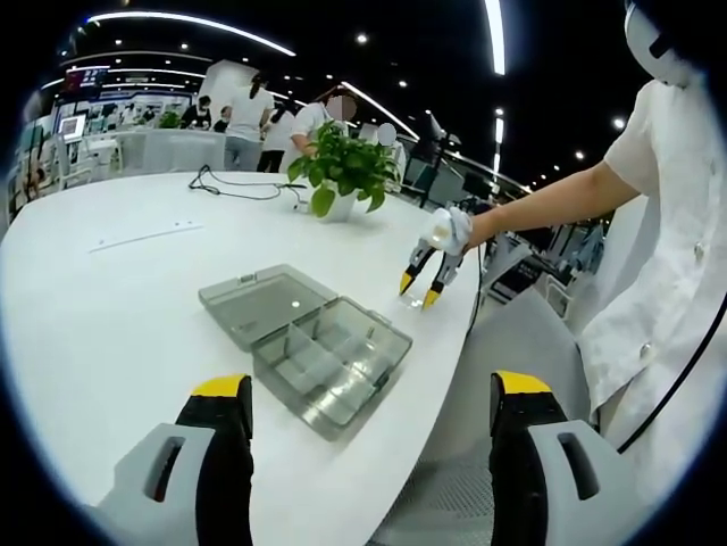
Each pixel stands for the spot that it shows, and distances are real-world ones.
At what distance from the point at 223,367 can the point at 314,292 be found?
174 mm

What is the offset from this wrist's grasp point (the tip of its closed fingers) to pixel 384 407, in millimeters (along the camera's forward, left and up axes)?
(124, -15, -95)

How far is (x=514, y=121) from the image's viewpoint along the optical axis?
3.134 m

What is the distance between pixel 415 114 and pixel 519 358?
539.4cm

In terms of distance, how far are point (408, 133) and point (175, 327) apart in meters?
5.484

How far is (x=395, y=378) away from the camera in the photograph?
0.939 feet

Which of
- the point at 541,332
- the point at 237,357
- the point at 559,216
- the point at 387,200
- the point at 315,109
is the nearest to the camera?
the point at 237,357

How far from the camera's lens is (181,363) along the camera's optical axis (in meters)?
0.181

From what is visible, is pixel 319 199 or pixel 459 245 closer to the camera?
pixel 459 245

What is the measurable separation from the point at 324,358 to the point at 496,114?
4.859 metres

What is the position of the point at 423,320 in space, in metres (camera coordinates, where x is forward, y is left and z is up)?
(0.433, -0.102, -0.090)

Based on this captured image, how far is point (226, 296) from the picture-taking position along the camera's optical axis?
0.264 m

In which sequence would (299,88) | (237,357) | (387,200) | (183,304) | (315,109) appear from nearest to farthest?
(237,357), (183,304), (315,109), (387,200), (299,88)

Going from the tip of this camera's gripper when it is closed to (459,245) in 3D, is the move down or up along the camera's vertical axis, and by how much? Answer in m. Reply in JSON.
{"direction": "up", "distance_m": 0.103}

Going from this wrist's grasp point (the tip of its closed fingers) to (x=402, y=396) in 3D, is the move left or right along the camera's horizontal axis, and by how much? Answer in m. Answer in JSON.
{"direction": "right", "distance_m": 0.038}

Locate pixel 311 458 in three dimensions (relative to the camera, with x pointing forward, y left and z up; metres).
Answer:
(0.160, 0.050, -0.166)

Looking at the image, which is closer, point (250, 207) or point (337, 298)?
point (337, 298)

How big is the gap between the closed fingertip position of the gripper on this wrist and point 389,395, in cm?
17.0

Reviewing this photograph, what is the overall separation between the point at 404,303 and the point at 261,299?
27.6 cm

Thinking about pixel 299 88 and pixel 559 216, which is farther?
pixel 299 88

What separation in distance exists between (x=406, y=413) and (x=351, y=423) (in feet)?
0.225

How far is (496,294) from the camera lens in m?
2.663

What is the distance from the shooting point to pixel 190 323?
230mm

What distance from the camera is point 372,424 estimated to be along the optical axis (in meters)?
0.215

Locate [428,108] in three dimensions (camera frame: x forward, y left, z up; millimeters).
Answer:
(4057, -1262, 3419)

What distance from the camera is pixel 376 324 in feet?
1.019

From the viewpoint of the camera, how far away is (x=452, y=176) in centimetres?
475.9
